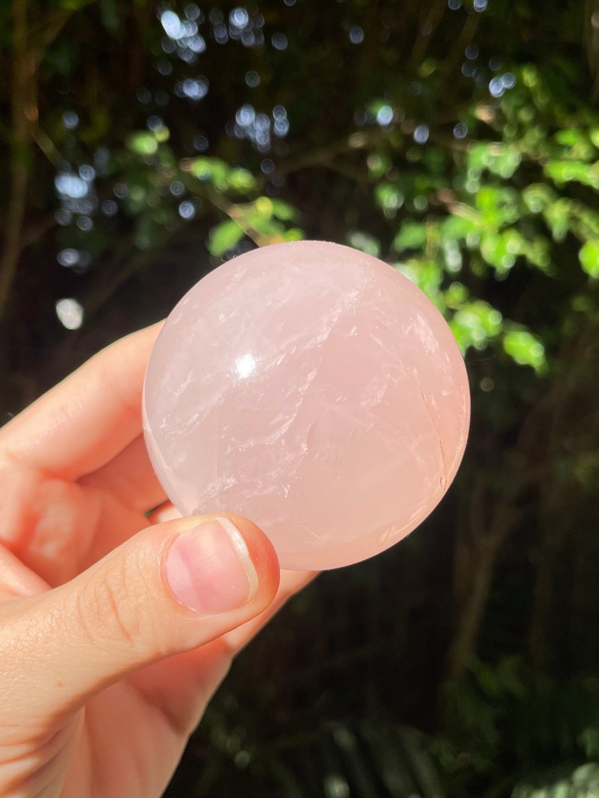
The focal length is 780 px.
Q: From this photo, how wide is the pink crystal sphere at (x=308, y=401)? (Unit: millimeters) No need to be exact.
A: 59
